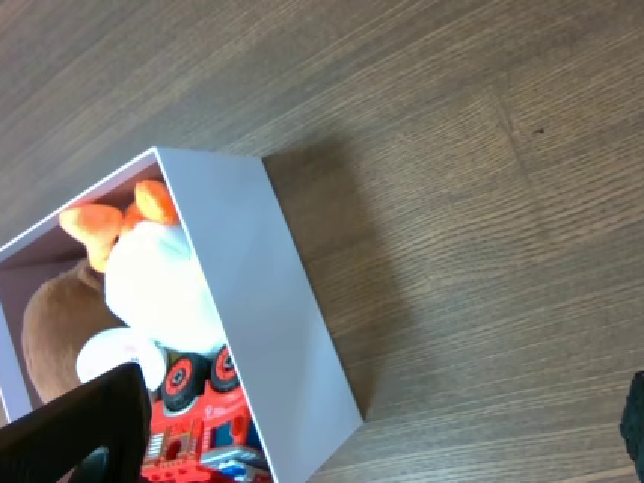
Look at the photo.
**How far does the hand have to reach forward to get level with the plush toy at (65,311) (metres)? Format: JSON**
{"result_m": 0.177}

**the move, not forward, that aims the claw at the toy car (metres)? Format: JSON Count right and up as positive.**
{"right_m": -0.106, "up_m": -0.158}

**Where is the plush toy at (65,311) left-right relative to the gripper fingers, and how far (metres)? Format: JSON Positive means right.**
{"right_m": -0.208}

